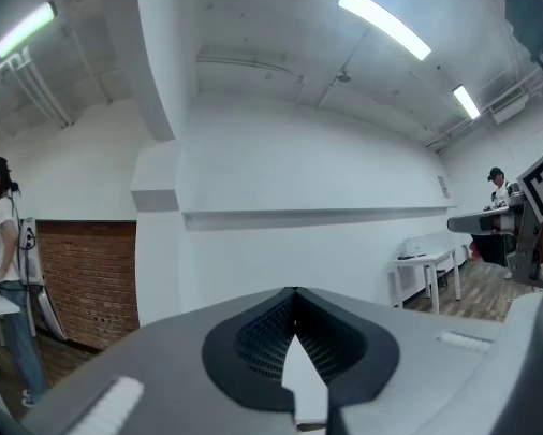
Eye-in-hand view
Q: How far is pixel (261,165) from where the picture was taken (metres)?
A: ~1.60 m
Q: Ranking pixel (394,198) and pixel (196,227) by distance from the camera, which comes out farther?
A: Pixel (394,198)
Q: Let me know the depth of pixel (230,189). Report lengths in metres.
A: ~1.48 m
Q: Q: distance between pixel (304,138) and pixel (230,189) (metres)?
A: ~1.10 m
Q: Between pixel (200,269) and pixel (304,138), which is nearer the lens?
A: Pixel (200,269)
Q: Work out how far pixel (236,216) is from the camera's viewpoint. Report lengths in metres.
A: ~1.60 m
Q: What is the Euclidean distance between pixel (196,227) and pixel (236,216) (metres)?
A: ~0.39 m
